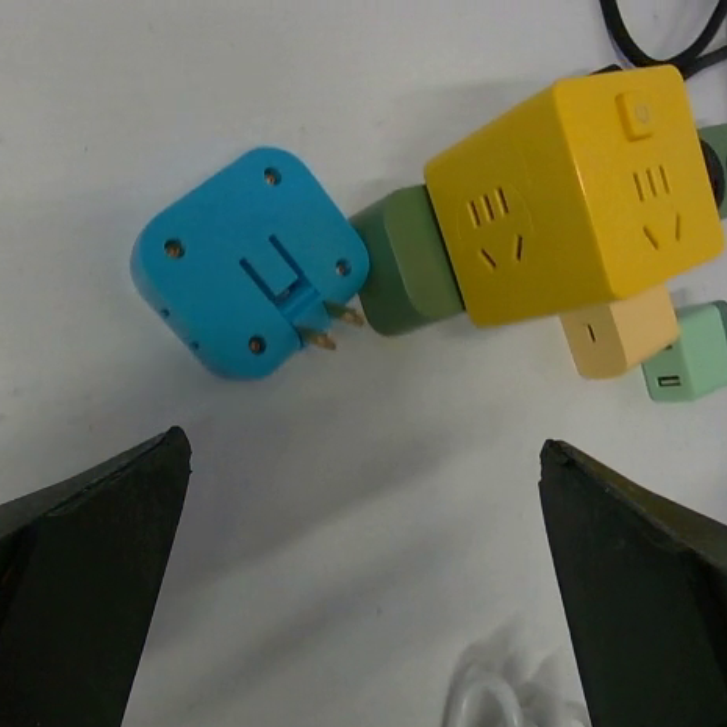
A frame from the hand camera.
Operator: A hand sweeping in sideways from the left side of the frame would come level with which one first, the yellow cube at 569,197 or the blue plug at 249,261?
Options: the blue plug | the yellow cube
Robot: the blue plug
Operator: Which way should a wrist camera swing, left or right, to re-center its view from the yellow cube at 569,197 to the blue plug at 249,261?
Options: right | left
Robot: left
